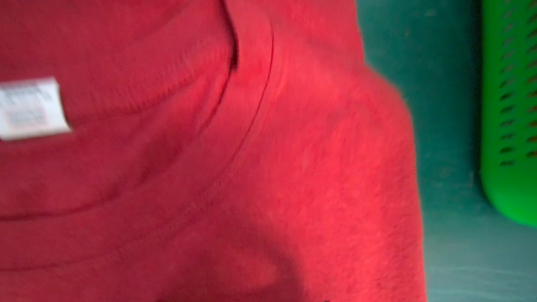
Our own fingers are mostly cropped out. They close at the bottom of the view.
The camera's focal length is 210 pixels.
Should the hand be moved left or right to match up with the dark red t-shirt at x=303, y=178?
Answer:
Looks like right.
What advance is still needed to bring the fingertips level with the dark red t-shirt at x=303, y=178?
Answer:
Something like 34 mm.
